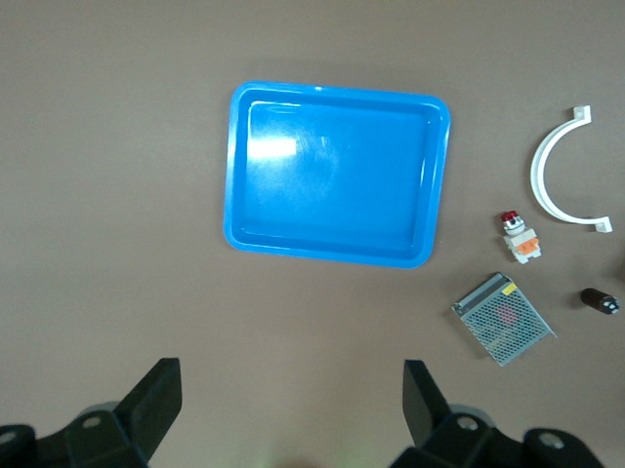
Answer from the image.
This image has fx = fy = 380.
- If we cropped this photo down to only its right half, would the capacitor still be in it?
- Yes.
- The capacitor would end up on which side, left or right, if the picture were turned through 180°?
- Left.
